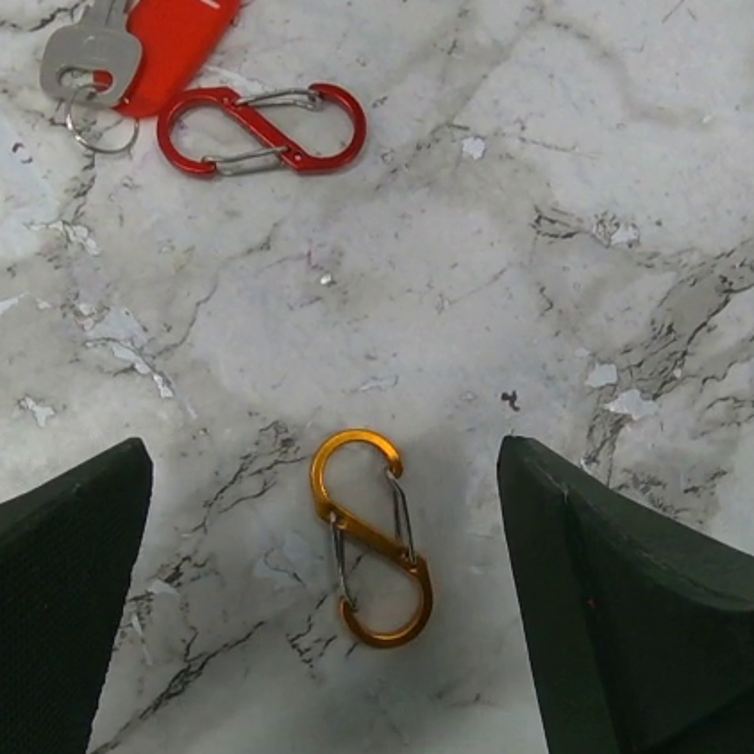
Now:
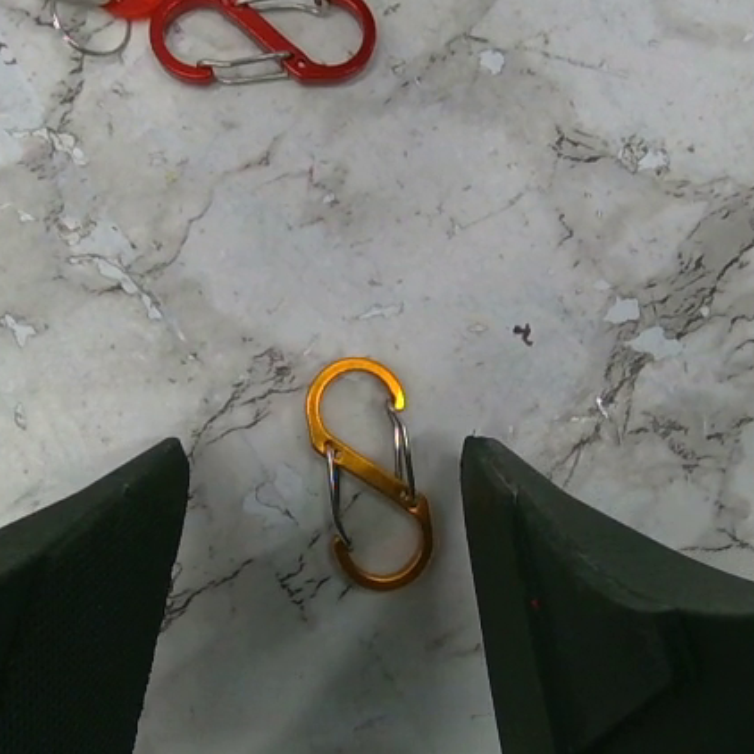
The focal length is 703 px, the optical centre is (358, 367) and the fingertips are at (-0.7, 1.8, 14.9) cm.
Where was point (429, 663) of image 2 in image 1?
[432, 715]
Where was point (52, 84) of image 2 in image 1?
[66, 180]
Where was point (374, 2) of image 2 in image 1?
[363, 96]
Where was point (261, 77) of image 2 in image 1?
[261, 168]
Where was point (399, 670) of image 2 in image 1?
[404, 723]
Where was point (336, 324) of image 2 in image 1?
[336, 397]
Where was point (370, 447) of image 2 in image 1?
[371, 512]
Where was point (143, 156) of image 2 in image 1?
[152, 244]
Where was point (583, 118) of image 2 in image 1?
[559, 198]
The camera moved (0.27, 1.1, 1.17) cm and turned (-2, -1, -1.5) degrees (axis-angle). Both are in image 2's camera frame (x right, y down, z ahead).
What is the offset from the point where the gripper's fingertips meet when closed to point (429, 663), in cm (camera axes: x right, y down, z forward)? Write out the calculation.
Match in image 1: (432, 715)
Lens distortion: small
Corrected for the turn = (432, 715) rotated by (2, 1, 1.5) degrees = (434, 688)
Disparity in y = 688 - 663 = 25 px
Pixels from centre = 688 - 367 = 321 px
Depth = (focal length * move down - pixels from centre * move ahead) / disparity = (703 * 1.1 - 321 * 1.17) / 25 = (773.3 - 375.57) / 25 = 397.73 / 25 = 15.9 cm
Right of the camera = (x - centre x) * depth / focal length = (429 - 358) * 15.9 / 703 = 1.6 cm
Down from the camera = (y - centre y) * depth / focal length = (663 - 367) * 15.9 / 703 = 6.7 cm
Offset = (right, down, depth) - fingertips = (1.6, 6.7, 15.9) - (-0.7, 1.8, 14.9) = (2.3, 4.9, 1.0) cm
If I closed now, would that point be between the fingertips? no
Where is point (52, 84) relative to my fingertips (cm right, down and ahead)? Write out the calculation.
Match in image 1: (66, 180)
Lens distortion: small
Corrected for the turn = (66, 180) rotated by (2, 1, 1.5) degrees = (83, 147)
Disparity in y = 147 - 84 = 63 px
Pixels from centre = 147 - 367 = -220 px
Depth = (focal length * move down - pixels from centre * move ahead) / disparity = (703 * 1.1 - (-220) * 1.17) / 63 = (773.3 - (-257.4)) / 63 = 1030.7 / 63 = 16.4 cm
Right of the camera = (x - centre x) * depth / focal length = (52 - 358) * 16.4 / 703 = -7.1 cm
Down from the camera = (y - centre y) * depth / focal length = (84 - 367) * 16.4 / 703 = -6.6 cm
Offset = (right, down, depth) - fingertips = (-7.1, -6.6, 16.4) - (-0.7, 1.8, 14.9) = (-6.4, -8.4, 1.5) cm
If I closed now, would that point be between the fingertips? no
